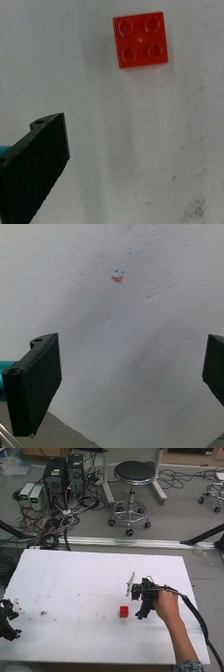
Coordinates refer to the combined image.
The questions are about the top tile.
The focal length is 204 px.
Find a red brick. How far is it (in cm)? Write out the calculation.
Location: (140, 40)
Edge pixels: (137, 15), (143, 66)
Apparent size = √((143 - 137)² + (66 - 15)²) = 51 px
Actual size ≈ 3.0 cm
Distance = focal length · actual size / apparent size = 204 · 3.0 / 51 = 12.0 cm
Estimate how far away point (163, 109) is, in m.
0.159
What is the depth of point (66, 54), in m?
0.152
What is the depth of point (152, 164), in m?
0.165
